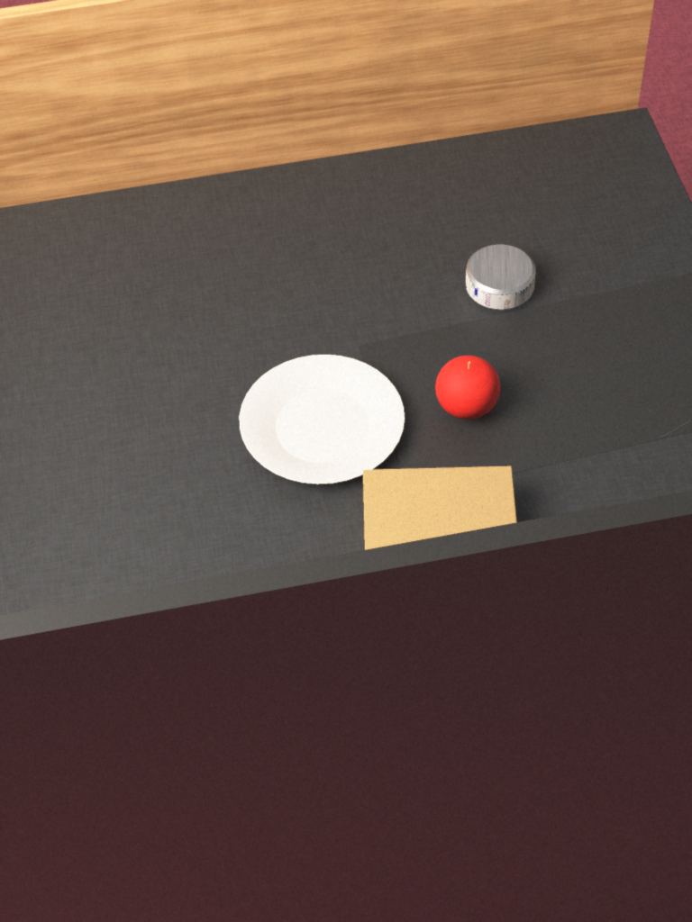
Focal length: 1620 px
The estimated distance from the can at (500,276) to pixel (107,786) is 89 centimetres.
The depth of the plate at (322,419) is 189 centimetres.
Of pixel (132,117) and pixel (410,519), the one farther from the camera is pixel (132,117).
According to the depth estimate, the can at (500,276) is 198 centimetres from the camera.
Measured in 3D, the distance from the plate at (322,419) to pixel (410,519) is 21 centimetres.
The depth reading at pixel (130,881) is 150 centimetres.
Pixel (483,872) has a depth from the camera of 165 centimetres.
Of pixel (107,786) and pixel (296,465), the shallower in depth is pixel (107,786).
